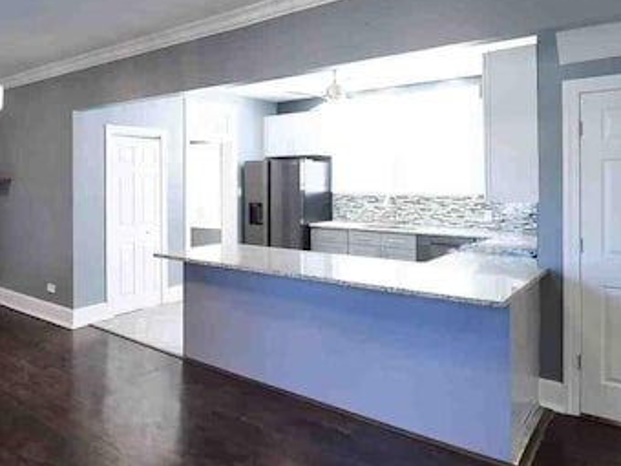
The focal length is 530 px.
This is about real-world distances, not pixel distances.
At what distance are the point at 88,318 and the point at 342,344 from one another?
304 centimetres

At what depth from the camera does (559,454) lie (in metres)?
3.21

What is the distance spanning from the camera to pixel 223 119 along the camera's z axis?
276 inches

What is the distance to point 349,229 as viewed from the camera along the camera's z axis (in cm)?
666

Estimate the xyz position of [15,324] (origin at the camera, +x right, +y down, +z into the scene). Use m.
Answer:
(-3.08, 0.97, 5.09)

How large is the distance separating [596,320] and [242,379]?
2.28m

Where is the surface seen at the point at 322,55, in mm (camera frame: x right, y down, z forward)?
(58, -1147, 3396)

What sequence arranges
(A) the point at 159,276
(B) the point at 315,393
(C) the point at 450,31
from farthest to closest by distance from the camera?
(A) the point at 159,276
(B) the point at 315,393
(C) the point at 450,31

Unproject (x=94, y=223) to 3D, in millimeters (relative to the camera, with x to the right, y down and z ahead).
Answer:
(-2306, -92, 5275)

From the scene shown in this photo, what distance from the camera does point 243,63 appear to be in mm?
3777

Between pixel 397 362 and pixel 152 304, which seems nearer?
pixel 397 362

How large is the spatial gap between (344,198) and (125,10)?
4377 millimetres

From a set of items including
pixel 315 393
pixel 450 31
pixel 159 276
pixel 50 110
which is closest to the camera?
pixel 450 31

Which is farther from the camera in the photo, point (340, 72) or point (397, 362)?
point (340, 72)

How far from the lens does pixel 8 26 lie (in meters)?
3.69

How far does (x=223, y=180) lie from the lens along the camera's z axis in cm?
725

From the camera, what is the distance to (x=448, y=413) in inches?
127

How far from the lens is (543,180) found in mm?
3569

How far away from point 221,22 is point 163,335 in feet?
9.60

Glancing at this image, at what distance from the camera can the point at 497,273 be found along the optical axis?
350cm

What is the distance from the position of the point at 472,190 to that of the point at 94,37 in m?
4.32

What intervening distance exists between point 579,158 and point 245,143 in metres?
4.76

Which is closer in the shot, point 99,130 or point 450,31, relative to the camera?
point 450,31
